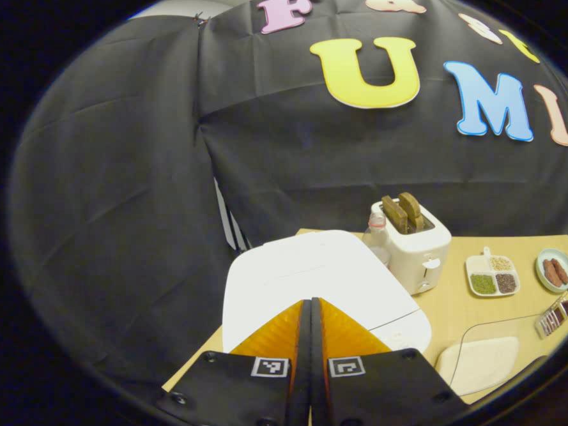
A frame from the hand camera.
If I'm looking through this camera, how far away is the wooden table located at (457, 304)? Roughly 11.6 inches.
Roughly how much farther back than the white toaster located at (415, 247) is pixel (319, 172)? Pixel (319, 172) is farther by 15.8 inches.
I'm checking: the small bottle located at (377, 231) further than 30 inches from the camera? No
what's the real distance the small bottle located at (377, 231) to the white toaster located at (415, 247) Just about 3.5 inches.
